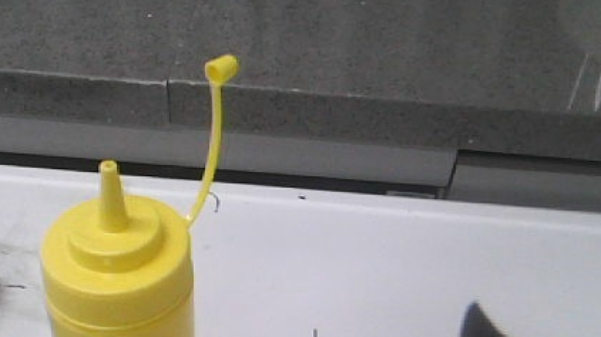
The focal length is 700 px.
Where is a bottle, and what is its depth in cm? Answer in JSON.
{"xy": [116, 255], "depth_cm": 26.5}
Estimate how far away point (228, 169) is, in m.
0.577
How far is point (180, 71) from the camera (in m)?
0.525
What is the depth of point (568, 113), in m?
0.495
